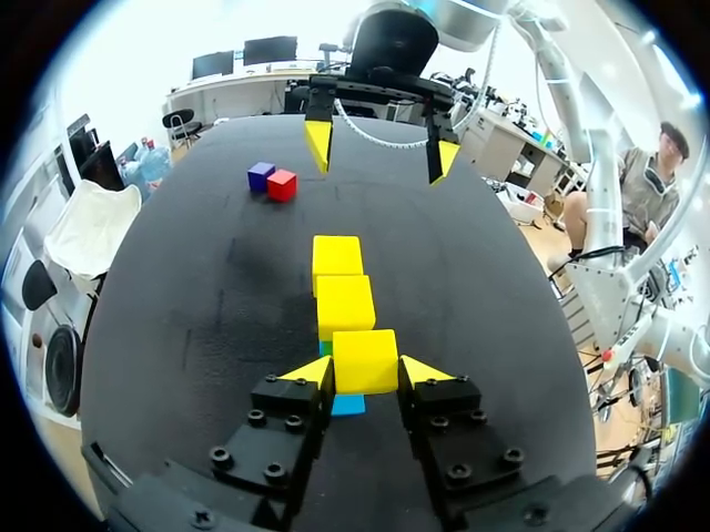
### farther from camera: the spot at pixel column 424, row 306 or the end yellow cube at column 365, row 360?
the spot at pixel column 424, row 306

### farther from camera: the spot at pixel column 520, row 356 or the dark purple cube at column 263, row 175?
the dark purple cube at column 263, row 175

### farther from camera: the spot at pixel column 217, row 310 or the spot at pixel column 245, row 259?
the spot at pixel column 245, row 259

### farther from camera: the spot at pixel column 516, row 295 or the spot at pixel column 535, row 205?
the spot at pixel column 535, row 205

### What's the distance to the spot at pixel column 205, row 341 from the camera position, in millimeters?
173 millimeters, roughly.

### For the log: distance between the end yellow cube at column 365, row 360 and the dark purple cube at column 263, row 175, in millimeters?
287 millimeters

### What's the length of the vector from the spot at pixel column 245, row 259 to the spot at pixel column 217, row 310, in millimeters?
Best guess: 66 millimeters.

